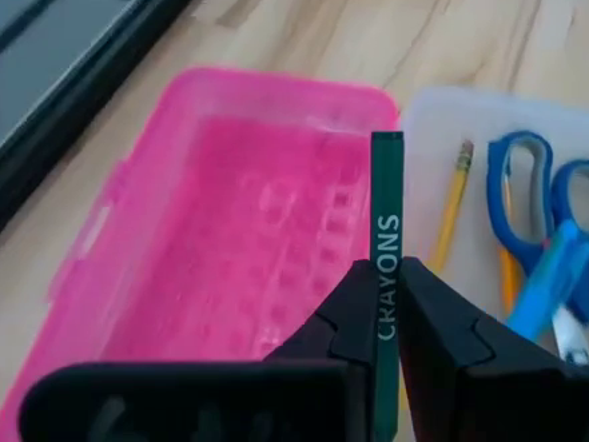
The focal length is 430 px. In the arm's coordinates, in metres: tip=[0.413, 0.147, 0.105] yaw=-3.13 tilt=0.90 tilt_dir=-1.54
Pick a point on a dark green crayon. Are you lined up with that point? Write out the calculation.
Dark green crayon: at (385, 250)
Going straight down, the gripper lands at: (390, 281)
Error right in the picture ~ -0.001 m
Error up in the picture ~ 0.002 m
Picture right, in the arm's axes = (cos(yaw), sin(yaw)) = (cos(-3.13), sin(-3.13)) = (-1.000, -0.012)
Picture up, in the arm's axes = (-sin(yaw), cos(yaw)) = (0.012, -1.000)
Move = error right * picture right + error up * picture up = -0.001 * (-1.000, -0.012) + 0.002 * (0.012, -1.000) = (0.001, -0.002) m
Target = tip + move = (0.413, 0.147) + (0.001, -0.002) = (0.414, 0.145) m
Distance to move = sqrt(0.001**2 + (-0.002)**2) = 0.002 m
Lined up (within 0.02 m)? 0.002 < 0.02, so yes
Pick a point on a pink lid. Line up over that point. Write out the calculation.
Pink lid: at (247, 222)
Going straight down, the gripper lands at: (390, 281)
Error right in the picture ~ -0.067 m
Error up in the picture ~ 0.073 m
Picture right, in the arm's axes = (cos(yaw), sin(yaw)) = (cos(-3.13), sin(-3.13)) = (-1.000, -0.012)
Picture up, in the arm's axes = (-sin(yaw), cos(yaw)) = (0.012, -1.000)
Move = error right * picture right + error up * picture up = -0.067 * (-1.000, -0.012) + 0.073 * (0.012, -1.000) = (0.068, -0.072) m
Target = tip + move = (0.413, 0.147) + (0.068, -0.072) = (0.481, 0.075) m
Distance to move = sqrt(0.068**2 + (-0.072)**2) = 0.099 m
Lined up before moving (within 0.02 m)? 0.099 >= 0.02, so no
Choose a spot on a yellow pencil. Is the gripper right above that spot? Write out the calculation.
Yellow pencil: at (452, 208)
Going straight down, the gripper lands at: (390, 281)
Error right in the picture ~ 0.040 m
Error up in the picture ~ 0.076 m
Picture right, in the arm's axes = (cos(yaw), sin(yaw)) = (cos(-3.13), sin(-3.13)) = (-1.000, -0.012)
Picture up, in the arm's axes = (-sin(yaw), cos(yaw)) = (0.012, -1.000)
Move = error right * picture right + error up * picture up = 0.040 * (-1.000, -0.012) + 0.076 * (0.012, -1.000) = (-0.039, -0.076) m
Target = tip + move = (0.413, 0.147) + (-0.039, -0.076) = (0.374, 0.071) m
Distance to move = sqrt((-0.039)**2 + (-0.076)**2) = 0.085 m
Lined up (within 0.02 m)? 0.085 >= 0.02, so no
